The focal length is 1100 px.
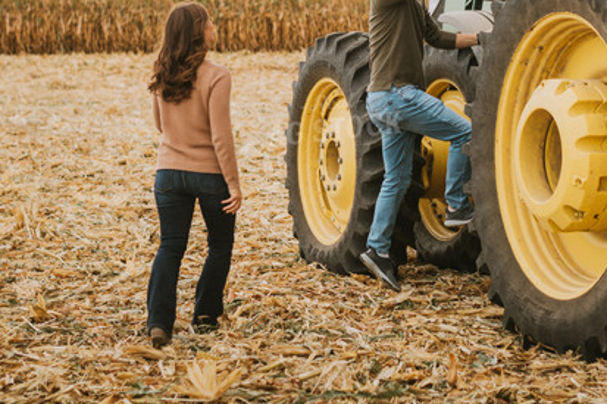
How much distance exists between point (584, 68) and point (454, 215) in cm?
131

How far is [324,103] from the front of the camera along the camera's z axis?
6.54 m

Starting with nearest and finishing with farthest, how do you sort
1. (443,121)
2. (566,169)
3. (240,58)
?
(566,169) → (443,121) → (240,58)

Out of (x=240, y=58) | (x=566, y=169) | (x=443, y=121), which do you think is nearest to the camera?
(x=566, y=169)

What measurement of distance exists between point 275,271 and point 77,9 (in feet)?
59.9

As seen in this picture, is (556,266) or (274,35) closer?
(556,266)

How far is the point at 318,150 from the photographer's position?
21.7 ft

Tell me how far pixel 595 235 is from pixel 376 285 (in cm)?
158

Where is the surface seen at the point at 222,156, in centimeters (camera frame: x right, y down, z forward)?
(-34, -20, 475)

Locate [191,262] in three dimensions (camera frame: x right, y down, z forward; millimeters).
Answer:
(-645, 347, 6539)

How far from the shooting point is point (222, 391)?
411 centimetres

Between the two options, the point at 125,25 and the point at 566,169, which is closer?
the point at 566,169

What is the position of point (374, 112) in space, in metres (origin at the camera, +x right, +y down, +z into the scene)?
(0.35, -0.45, 5.51)

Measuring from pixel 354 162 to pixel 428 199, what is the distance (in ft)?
1.61

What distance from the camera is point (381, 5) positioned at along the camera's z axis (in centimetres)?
539

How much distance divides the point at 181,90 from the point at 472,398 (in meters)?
1.84

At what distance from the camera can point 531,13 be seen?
14.3 ft

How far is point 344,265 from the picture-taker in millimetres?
6003

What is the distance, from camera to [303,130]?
21.9 ft

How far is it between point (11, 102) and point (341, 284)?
10.3 meters

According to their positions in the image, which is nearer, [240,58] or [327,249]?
[327,249]

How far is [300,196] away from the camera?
21.5ft

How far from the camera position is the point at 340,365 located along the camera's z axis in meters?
4.36
